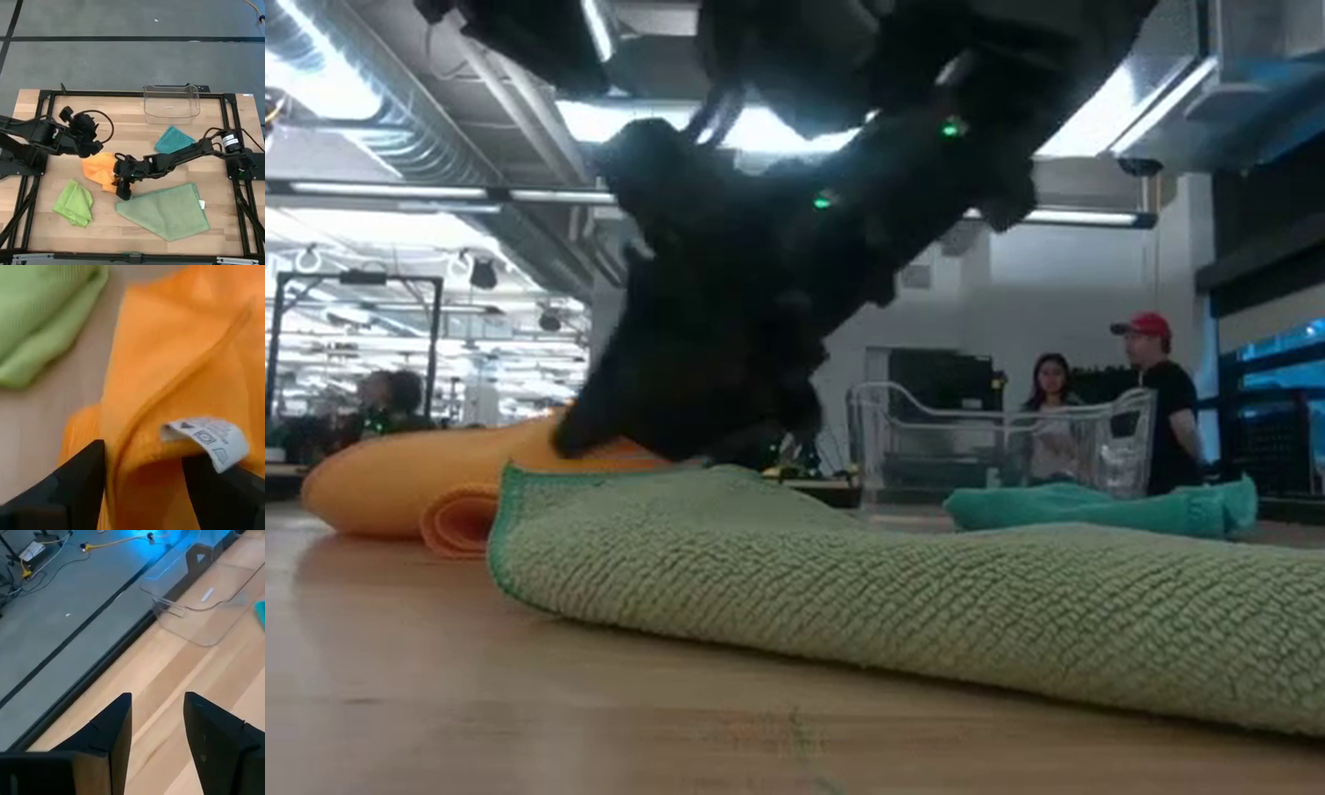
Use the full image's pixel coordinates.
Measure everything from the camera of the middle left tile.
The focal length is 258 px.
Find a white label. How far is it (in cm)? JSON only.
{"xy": [208, 439], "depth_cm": 8.1}
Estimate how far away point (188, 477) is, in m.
0.098
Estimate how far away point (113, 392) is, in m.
0.112
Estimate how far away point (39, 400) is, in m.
0.188
